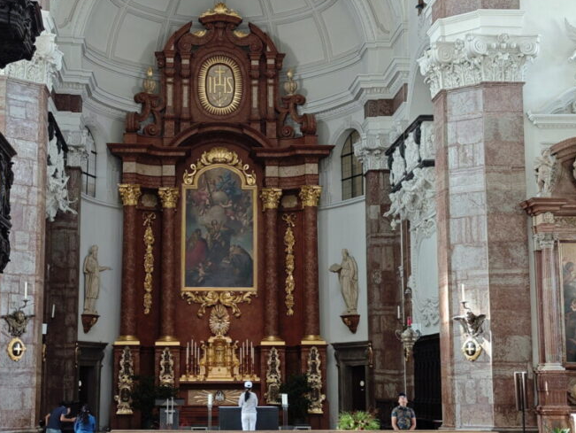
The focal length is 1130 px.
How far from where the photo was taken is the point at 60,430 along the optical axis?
2004 centimetres

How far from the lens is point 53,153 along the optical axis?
78.8 feet

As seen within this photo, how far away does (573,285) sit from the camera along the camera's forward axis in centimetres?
1876

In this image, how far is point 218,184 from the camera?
3109cm

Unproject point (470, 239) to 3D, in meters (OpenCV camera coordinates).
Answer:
(3.05, 0.38, 19.02)

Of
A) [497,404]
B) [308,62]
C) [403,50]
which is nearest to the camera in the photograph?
[497,404]

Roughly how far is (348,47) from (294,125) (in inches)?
105

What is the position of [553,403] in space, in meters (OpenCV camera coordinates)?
(4.20, 2.96, 18.13)

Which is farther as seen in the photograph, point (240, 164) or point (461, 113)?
point (240, 164)

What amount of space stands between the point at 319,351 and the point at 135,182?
6602mm

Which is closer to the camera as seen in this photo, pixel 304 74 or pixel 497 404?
pixel 497 404

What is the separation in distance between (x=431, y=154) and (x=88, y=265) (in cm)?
992

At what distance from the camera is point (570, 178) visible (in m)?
19.1

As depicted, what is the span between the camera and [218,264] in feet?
101

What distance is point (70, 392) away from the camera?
25873 millimetres

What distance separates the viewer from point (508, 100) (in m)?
19.3

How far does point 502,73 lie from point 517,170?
1.71 meters

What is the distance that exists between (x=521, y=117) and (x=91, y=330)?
1389 centimetres

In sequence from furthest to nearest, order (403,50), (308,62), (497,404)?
(308,62), (403,50), (497,404)

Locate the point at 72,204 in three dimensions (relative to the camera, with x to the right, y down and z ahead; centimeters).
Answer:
(-527, -30, 2754)

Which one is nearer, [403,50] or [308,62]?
[403,50]

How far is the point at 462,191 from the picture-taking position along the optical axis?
19.2 metres

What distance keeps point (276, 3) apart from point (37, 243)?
545 inches
